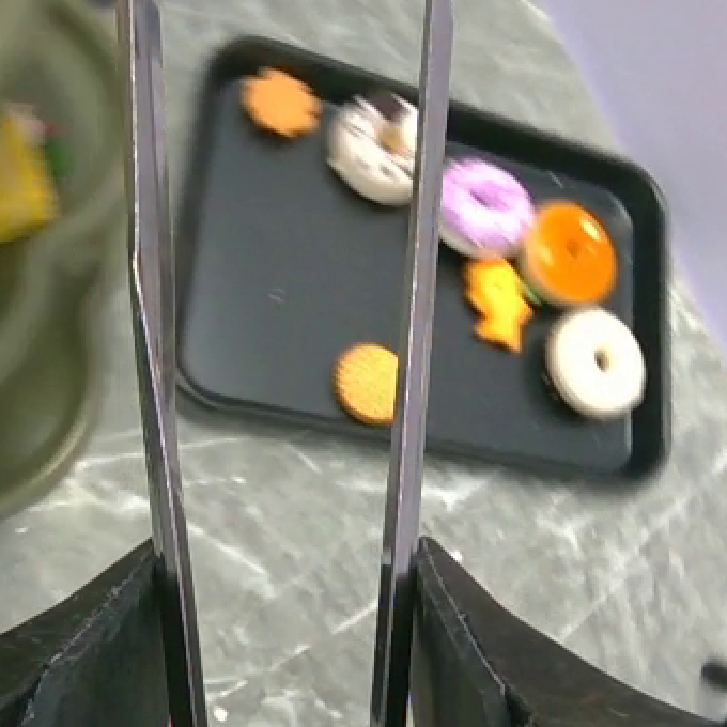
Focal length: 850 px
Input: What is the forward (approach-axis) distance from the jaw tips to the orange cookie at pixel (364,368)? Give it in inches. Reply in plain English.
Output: The axial distance from the jaws to the orange cookie at pixel (364,368) is 11.1 inches.
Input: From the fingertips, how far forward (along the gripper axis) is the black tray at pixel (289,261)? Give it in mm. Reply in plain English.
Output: The remaining forward travel before the fingers are even with the black tray at pixel (289,261) is 339 millimeters.
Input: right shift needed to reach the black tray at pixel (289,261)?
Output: no
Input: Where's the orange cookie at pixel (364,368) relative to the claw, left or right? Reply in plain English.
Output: To reach the orange cookie at pixel (364,368), the hand has to go right.
